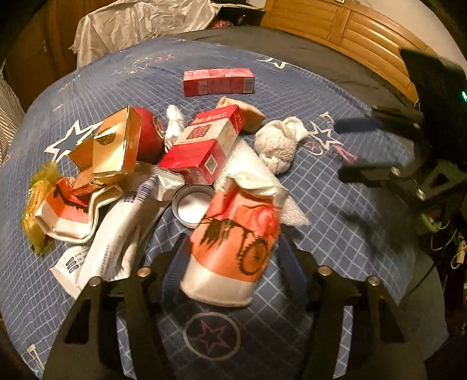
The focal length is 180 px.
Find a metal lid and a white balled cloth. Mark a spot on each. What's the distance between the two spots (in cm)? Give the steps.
Metal lid: at (193, 209), depth ≈ 14.3 cm
White balled cloth: at (277, 143), depth ≈ 16.0 cm
Offset in the image plane ≈ 9.4 cm
Depth offset = 16.0 − 14.3 = 1.7 cm
Straight-line distance = √(offset in the image plane² + depth offset²) = √(9.4² + 1.7²) = 9.6 cm
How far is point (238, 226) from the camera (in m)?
0.109
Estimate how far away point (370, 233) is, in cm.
14.3
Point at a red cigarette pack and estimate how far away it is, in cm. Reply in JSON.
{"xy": [204, 146], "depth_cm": 13.5}
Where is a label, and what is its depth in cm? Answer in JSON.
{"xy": [158, 125], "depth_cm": 16.7}
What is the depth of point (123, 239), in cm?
10.7
